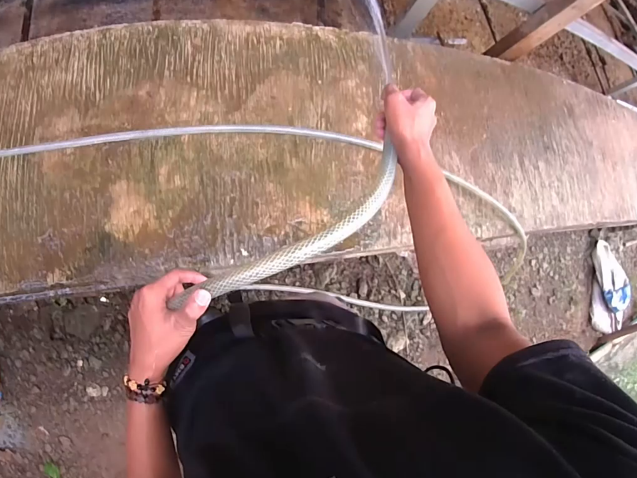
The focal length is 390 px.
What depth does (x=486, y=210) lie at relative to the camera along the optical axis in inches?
43.78

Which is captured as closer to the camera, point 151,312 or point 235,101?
point 151,312

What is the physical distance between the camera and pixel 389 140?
48.4 cm

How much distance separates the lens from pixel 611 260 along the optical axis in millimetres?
1873

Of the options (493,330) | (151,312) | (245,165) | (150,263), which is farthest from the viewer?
(245,165)

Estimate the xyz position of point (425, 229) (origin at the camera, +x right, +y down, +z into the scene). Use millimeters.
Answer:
(119, -11, 422)

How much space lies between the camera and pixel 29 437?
0.983 metres

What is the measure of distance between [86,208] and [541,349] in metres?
0.888

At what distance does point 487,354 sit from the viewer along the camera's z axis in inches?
12.02

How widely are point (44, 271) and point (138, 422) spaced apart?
0.585 meters

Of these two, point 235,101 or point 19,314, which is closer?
point 235,101

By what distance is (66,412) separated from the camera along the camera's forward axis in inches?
41.91

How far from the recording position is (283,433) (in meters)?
0.250

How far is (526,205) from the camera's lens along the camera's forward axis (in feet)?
3.823

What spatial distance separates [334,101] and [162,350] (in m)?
0.821

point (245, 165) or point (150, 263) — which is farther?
point (245, 165)

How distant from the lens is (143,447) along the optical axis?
0.345m

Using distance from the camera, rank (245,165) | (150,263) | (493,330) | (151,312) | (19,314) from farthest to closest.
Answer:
(19,314)
(245,165)
(150,263)
(151,312)
(493,330)

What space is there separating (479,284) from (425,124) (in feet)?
0.704

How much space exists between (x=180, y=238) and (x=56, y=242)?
0.998ft

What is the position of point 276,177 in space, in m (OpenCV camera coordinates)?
(-0.100, -0.149, 0.921)

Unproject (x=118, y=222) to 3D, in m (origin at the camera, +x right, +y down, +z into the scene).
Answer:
(-0.450, -0.043, 0.792)

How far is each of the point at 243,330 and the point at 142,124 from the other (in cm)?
65.7
